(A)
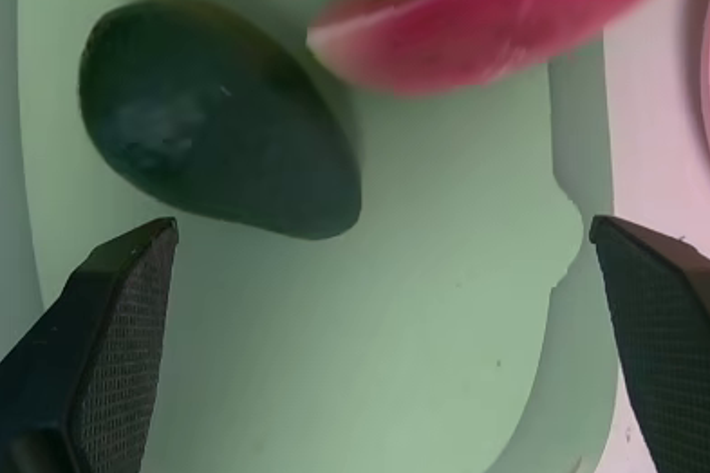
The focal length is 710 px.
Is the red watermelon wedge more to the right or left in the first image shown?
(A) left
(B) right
B
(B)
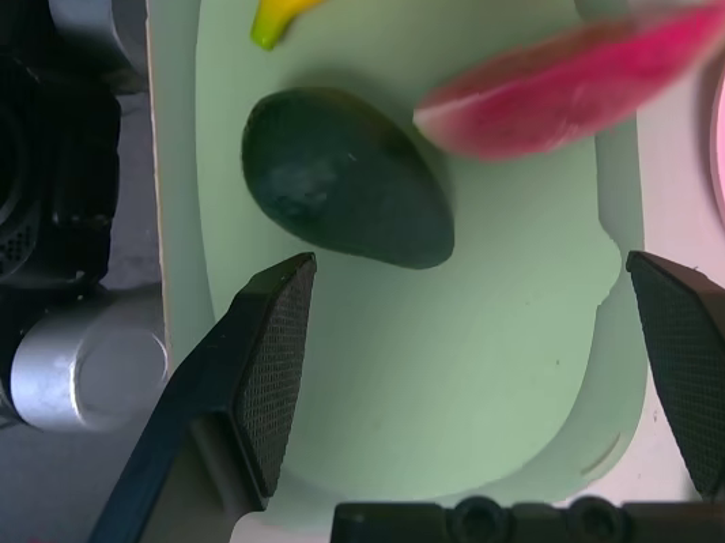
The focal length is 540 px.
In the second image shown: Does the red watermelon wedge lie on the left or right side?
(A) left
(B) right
B
